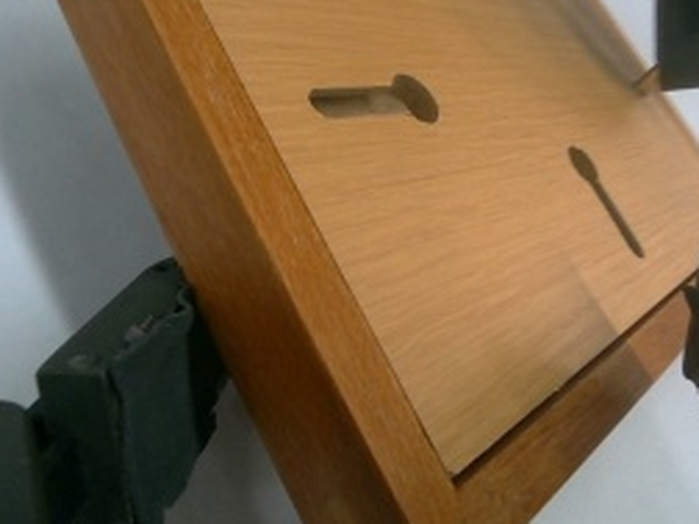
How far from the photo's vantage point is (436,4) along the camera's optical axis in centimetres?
11.1

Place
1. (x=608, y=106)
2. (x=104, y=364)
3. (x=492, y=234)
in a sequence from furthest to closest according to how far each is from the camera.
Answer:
(x=608, y=106)
(x=492, y=234)
(x=104, y=364)

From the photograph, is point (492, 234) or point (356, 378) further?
point (492, 234)

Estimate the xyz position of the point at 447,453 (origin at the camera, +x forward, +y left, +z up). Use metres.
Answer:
(0.067, -0.011, -0.021)

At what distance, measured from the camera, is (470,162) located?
94 mm

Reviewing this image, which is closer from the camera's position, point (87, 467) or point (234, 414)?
point (87, 467)

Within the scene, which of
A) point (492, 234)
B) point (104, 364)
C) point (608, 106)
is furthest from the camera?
point (608, 106)

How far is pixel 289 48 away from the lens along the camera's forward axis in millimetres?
80

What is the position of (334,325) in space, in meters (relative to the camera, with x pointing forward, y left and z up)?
(0.065, 0.001, -0.007)

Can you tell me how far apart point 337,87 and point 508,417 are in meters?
0.049

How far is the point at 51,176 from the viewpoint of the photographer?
113 millimetres

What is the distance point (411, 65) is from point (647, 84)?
10.8 cm

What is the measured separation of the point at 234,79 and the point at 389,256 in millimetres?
28

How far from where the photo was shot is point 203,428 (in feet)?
0.257

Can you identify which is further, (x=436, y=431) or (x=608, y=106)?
(x=608, y=106)

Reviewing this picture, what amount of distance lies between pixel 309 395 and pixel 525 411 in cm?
3.0

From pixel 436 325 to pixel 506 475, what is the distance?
0.019m

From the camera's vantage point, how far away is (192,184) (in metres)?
0.069

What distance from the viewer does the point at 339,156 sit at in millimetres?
78

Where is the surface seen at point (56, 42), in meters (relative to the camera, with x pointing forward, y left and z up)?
(0.124, 0.058, 0.044)

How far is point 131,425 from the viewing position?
0.207 feet

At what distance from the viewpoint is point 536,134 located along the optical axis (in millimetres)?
112

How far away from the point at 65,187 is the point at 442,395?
8.1 cm
